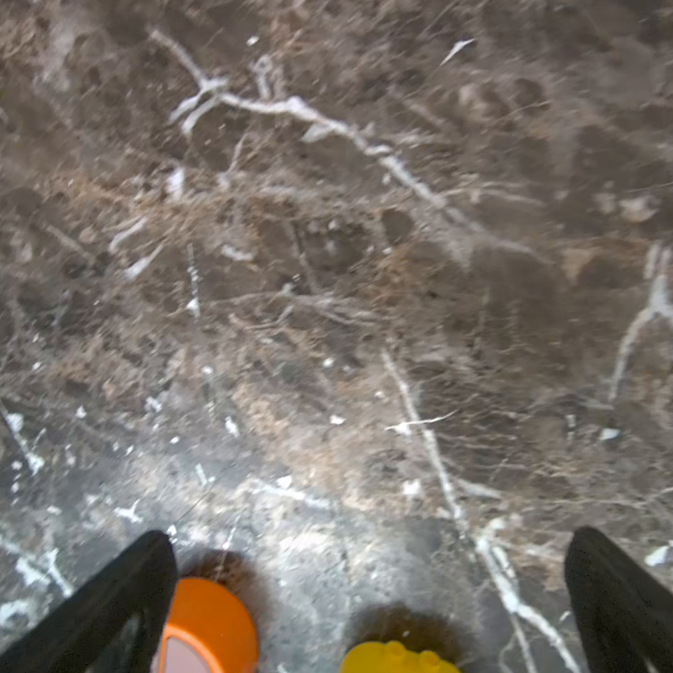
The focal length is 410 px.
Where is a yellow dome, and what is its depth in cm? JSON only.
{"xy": [398, 664], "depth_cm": 18.0}
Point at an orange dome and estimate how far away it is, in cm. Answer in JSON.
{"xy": [208, 629], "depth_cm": 18.3}
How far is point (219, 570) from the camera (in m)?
0.20
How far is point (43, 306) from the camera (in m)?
0.21
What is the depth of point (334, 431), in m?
0.20
